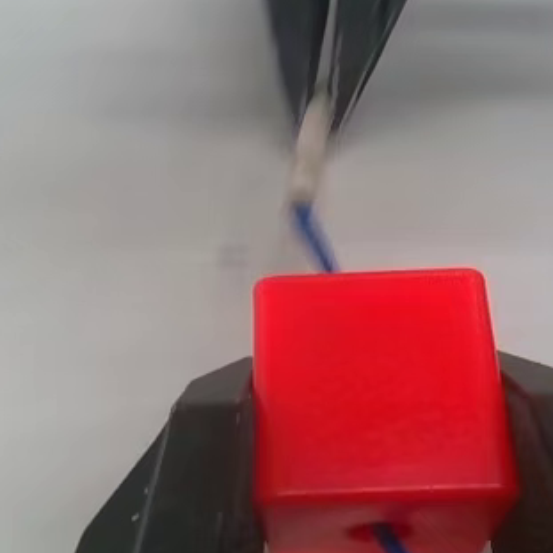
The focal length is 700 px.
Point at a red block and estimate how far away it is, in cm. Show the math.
Pixel: (381, 408)
Endpoints: (257, 421), (506, 413)
Apparent size = sqrt((506 - 257)^2 + (421 - 413)^2) = 249 px
Real size: about 2.8 cm
Depth = focal length * real size / apparent size = 700 * 2.8 / 249 = 7.9 cm
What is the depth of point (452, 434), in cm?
7.8
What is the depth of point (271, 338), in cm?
8.6
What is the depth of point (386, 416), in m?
0.079
